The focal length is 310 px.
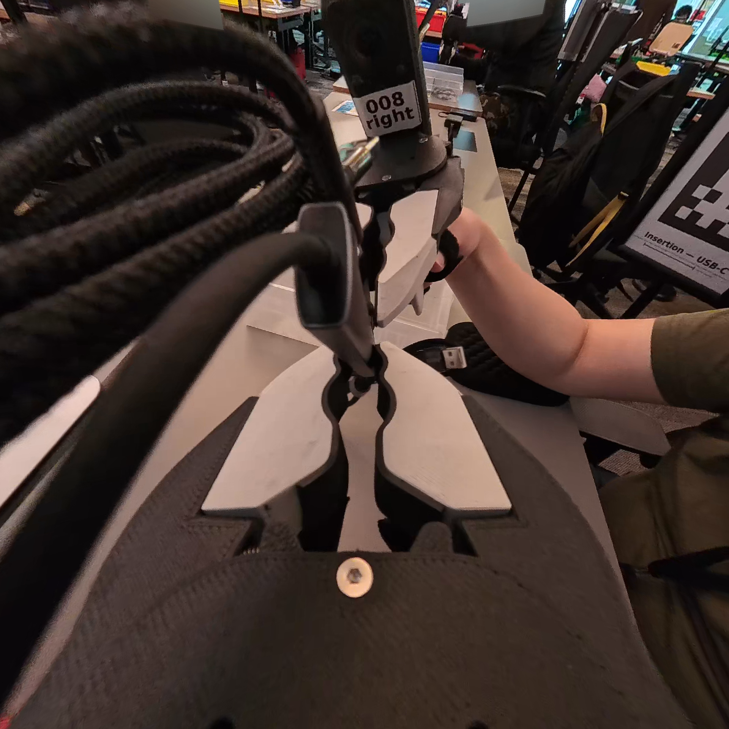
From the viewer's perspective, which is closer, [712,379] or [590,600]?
[590,600]

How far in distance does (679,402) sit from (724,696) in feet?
0.84

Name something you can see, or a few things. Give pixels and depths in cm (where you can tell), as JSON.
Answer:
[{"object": "small usb plug", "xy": [453, 357], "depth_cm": 19.7}, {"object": "grey hub", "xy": [329, 276], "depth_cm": 5.9}, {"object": "thick black cord", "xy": [118, 394]}]

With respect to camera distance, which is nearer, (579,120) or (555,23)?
(555,23)

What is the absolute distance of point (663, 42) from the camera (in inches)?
132.18

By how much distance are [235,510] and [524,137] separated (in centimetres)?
230.5

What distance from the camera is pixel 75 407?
1.126 feet

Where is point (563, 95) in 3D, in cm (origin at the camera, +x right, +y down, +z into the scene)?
(99.1, -134.1, 152.4)

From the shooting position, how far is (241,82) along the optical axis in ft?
5.22

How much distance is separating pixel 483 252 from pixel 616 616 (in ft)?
1.01

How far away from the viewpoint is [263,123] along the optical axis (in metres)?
0.08

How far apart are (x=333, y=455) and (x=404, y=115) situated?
0.23 m

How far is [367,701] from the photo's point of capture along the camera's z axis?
3.8cm

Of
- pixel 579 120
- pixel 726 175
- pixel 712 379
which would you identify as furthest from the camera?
pixel 579 120

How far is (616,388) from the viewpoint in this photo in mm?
346

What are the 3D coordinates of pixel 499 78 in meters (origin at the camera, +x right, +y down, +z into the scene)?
(0.720, -1.529, 1.632)

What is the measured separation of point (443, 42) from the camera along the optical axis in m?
1.64

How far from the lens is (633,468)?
1.15 metres
